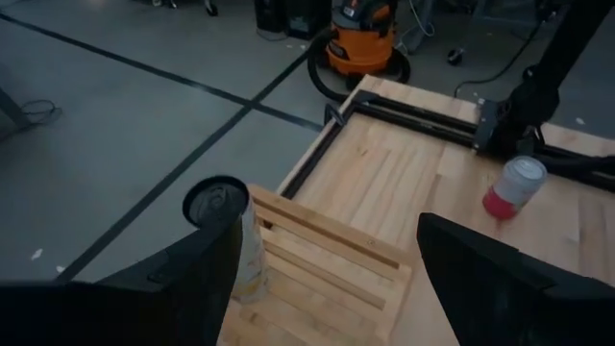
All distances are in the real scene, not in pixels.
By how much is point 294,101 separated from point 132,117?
117.2 cm

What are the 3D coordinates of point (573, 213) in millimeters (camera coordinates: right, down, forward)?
(532, 77, 620)

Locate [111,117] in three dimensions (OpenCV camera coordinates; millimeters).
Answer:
(-1419, -418, 2215)

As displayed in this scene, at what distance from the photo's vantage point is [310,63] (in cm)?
232.8

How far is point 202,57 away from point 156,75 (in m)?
0.43

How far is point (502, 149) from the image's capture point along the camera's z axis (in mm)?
706

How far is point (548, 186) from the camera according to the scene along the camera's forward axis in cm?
66.4

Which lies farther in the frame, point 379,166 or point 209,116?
point 209,116

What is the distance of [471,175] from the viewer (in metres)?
0.69

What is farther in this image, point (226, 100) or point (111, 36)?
point (111, 36)

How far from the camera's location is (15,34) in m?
3.07

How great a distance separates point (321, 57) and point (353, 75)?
0.34 metres

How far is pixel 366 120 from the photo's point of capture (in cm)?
81.8

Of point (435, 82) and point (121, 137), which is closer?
point (121, 137)

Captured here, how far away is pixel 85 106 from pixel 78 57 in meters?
0.83

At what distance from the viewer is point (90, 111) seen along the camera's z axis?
7.443 ft

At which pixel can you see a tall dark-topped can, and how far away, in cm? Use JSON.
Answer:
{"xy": [252, 261], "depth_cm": 29.1}

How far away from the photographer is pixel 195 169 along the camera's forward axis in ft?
6.15
